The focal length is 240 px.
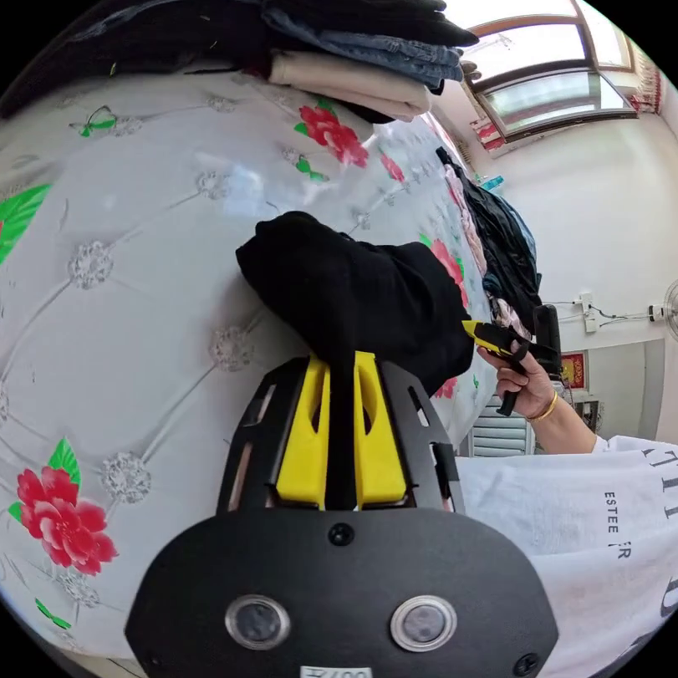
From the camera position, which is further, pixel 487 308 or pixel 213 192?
pixel 487 308

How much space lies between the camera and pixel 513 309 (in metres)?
0.920

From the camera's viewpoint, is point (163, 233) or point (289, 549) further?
point (163, 233)

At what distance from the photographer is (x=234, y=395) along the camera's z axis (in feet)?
0.620

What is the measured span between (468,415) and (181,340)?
611 mm

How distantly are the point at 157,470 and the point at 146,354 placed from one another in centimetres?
9.0

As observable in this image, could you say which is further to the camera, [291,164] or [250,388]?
[291,164]

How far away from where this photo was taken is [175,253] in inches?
6.72

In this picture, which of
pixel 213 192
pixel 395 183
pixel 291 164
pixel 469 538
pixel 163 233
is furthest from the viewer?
pixel 395 183

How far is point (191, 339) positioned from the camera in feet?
0.567

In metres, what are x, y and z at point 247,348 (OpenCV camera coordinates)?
(-0.084, 0.008, 0.205)

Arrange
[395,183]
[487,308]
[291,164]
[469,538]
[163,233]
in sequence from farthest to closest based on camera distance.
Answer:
[487,308] → [395,183] → [291,164] → [163,233] → [469,538]

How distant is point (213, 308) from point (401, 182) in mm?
557

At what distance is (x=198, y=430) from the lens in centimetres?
16.2

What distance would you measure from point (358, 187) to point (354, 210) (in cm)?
6.7

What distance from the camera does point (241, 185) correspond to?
22.2 cm

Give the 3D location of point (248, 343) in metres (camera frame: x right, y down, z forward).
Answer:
(-0.083, 0.003, 0.207)

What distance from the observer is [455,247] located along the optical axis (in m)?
0.691

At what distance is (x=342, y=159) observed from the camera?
36.2 centimetres

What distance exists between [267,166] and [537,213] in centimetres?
288.1

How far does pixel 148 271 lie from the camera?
0.153 meters

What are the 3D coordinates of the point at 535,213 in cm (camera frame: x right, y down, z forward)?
(206.7, -137.3, 176.8)

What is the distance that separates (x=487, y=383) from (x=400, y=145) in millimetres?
839
